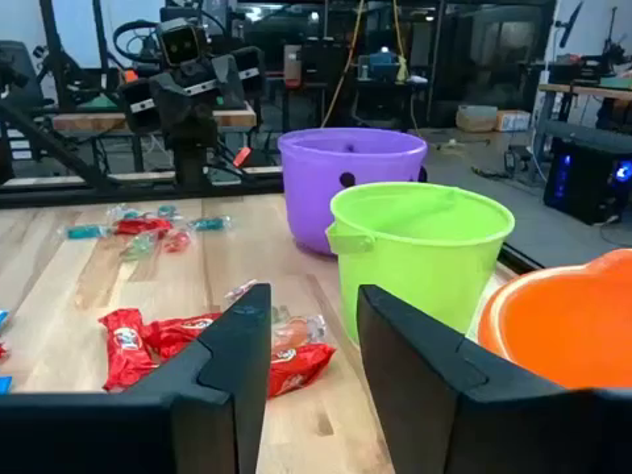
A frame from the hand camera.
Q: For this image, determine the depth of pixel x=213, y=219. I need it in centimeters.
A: 62
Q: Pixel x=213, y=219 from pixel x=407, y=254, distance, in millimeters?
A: 383
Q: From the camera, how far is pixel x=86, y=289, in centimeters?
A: 44
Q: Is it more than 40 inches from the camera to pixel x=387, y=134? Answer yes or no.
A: No.
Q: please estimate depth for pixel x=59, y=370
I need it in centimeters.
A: 32
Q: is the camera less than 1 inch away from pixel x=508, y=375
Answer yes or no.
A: No.
